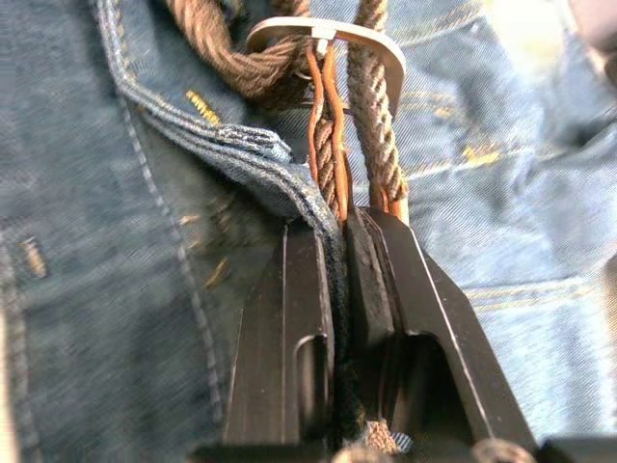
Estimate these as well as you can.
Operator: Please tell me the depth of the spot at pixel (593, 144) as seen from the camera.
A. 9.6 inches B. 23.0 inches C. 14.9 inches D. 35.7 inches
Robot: A
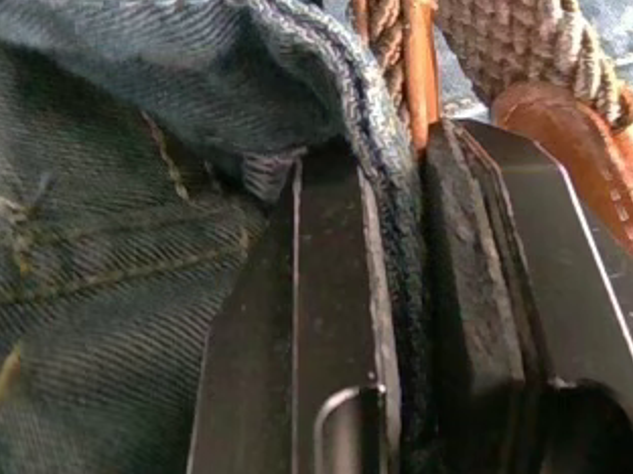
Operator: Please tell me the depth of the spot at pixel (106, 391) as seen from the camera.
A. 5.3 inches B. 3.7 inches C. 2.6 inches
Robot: B
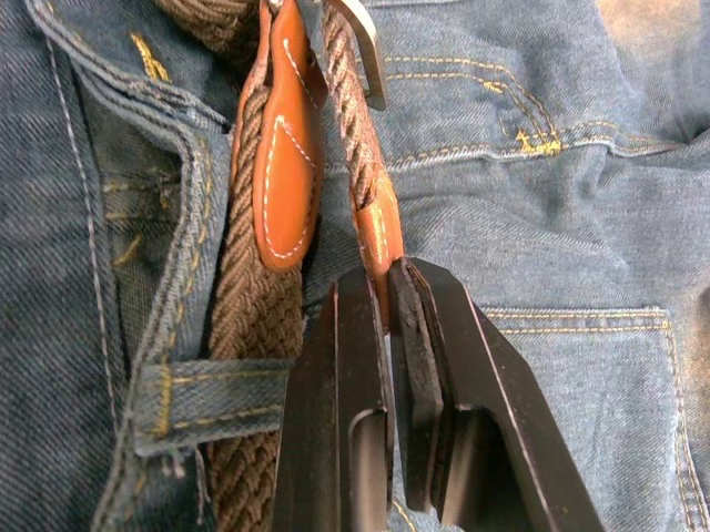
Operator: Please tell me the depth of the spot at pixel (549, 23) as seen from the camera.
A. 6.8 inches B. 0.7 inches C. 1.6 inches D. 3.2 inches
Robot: A
